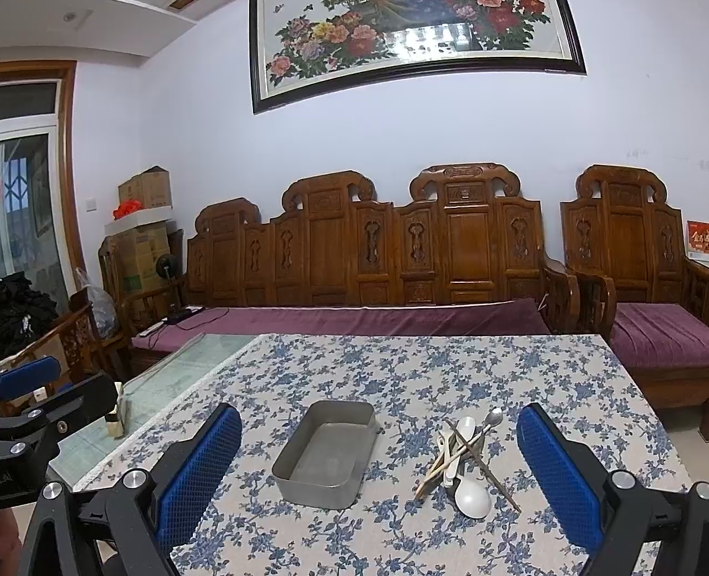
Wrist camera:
the surface at [134, 342] depth value: 1.6 metres
the surface at [354, 200] distance to camera: 1.7 metres
lens-to-surface at [512, 341] distance: 0.8 metres
the surface at [446, 535] depth (from camera): 0.3 metres
the surface at [328, 28] camera range: 1.5 metres
the surface at [251, 56] camera depth: 1.7 metres
camera depth of the surface at [308, 433]: 0.6 metres
